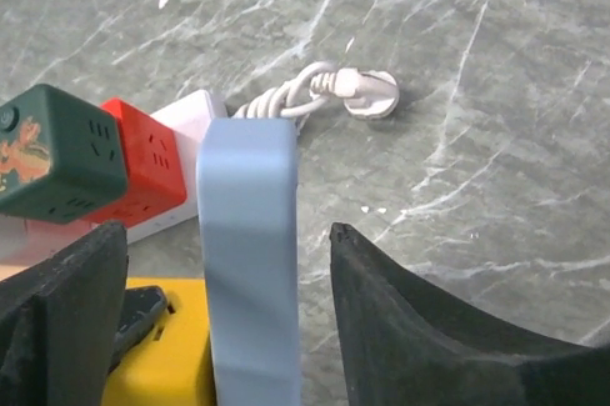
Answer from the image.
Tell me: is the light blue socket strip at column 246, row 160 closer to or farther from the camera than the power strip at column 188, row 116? closer
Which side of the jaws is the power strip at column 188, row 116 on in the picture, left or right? left
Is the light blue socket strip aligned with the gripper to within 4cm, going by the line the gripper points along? Yes.
